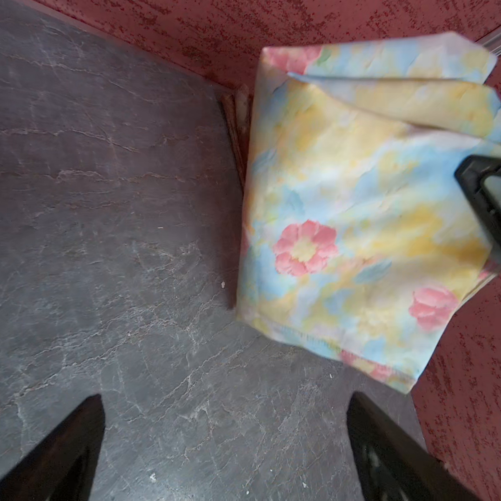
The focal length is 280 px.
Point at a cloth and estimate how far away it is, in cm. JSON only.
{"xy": [366, 251], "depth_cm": 21.6}
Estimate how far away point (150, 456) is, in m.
0.240
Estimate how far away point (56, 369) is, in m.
0.214
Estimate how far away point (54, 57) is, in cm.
27.8
